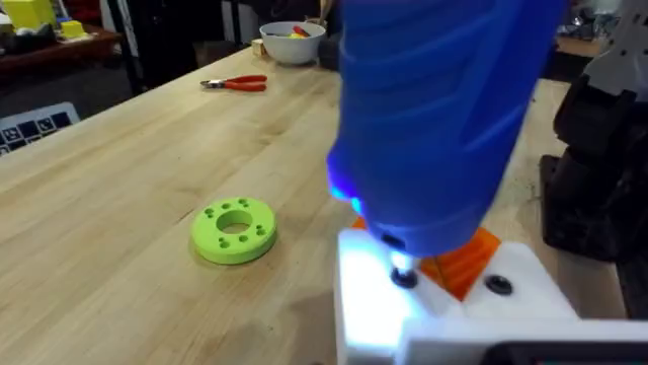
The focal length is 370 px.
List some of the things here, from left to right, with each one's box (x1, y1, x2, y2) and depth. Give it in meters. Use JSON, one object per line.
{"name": "checkered calibration board", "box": [0, 102, 79, 156], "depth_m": 1.270}
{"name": "yellow plastic box", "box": [61, 20, 85, 39], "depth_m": 1.359}
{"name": "green ring", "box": [191, 197, 276, 265], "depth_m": 0.369}
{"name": "red-handled pliers", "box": [200, 75, 267, 92], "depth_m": 0.763}
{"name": "white bowl", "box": [260, 21, 326, 65], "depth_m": 0.815}
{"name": "blue electric screwdriver", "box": [328, 0, 567, 258], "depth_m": 0.076}
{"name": "white plastic part", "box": [584, 0, 648, 101], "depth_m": 0.346}

